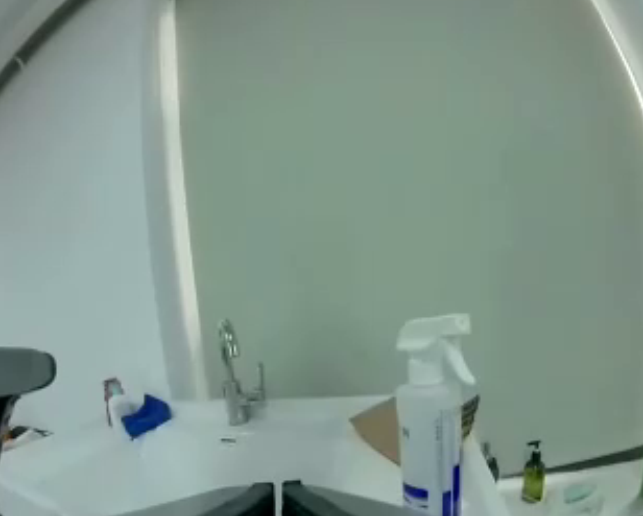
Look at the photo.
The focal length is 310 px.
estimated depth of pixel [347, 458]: 49 centimetres
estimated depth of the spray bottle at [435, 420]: 25 centimetres
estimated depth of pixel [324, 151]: 97 centimetres
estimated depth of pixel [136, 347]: 85 centimetres
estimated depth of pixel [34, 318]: 103 centimetres
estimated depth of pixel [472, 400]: 42 centimetres
